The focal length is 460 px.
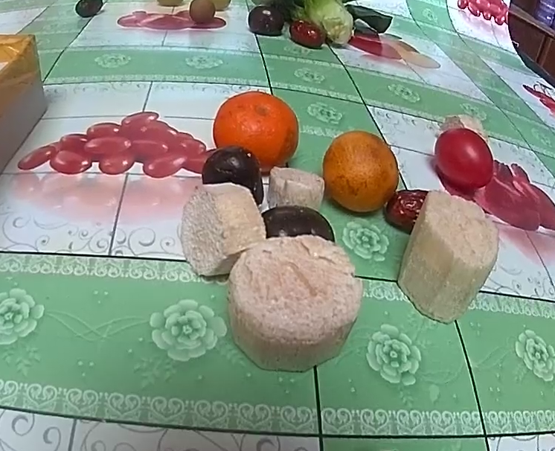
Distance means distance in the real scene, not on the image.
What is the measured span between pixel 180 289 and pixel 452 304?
3.59 inches

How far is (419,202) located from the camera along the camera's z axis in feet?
0.586

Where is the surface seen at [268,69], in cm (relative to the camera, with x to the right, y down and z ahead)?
(-0.2, -10.0, 28.2)

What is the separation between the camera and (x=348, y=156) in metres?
0.170

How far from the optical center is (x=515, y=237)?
20.3 cm

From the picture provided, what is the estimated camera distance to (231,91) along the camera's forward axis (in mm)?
250

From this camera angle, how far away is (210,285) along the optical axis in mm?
145

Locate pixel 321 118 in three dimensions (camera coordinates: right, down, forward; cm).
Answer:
(2.5, -5.8, 24.2)

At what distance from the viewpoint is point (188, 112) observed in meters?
0.225

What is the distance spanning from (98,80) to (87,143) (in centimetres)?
7.1

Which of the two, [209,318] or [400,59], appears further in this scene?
[400,59]

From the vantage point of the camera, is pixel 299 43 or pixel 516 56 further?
pixel 516 56

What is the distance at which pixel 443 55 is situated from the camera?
0.405m

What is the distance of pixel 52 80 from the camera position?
24.2cm

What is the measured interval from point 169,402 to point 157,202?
8.2 centimetres

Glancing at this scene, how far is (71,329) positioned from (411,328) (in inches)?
4.34

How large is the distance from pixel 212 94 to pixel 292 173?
0.310ft

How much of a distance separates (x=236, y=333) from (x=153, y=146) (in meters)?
0.108

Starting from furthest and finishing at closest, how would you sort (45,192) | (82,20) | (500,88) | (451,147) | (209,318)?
(500,88) → (82,20) → (451,147) → (45,192) → (209,318)

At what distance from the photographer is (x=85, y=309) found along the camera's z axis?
0.129 m

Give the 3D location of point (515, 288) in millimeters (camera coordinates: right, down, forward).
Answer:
(104, 21, 177)

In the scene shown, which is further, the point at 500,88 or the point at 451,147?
the point at 500,88

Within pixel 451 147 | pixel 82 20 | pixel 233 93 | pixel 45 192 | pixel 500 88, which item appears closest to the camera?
pixel 45 192
